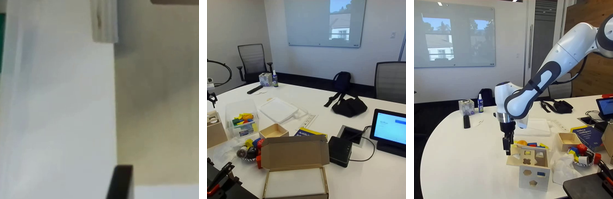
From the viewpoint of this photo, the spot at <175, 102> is 6.8 in away.
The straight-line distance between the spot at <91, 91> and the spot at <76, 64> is 0.8 in.
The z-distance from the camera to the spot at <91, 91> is 11.6 in.
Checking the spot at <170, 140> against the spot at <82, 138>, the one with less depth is the spot at <170, 140>.
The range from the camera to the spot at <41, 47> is 11.5 in.
